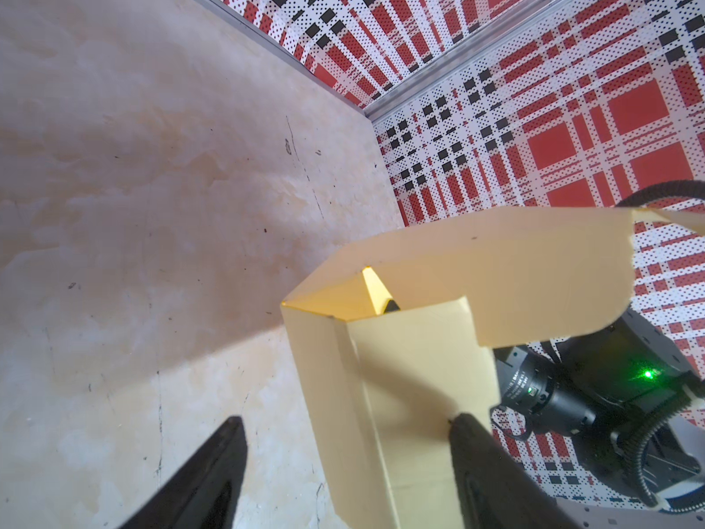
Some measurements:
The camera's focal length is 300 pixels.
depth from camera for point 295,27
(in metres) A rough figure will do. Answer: Roughly 0.49 m.
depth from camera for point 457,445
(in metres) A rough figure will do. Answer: Roughly 0.09 m.
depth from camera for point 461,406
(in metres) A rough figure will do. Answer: Roughly 0.09 m.
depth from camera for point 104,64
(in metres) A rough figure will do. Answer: Roughly 0.23 m.
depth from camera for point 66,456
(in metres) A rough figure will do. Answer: Roughly 0.16 m.
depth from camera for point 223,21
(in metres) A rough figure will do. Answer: Roughly 0.37 m.
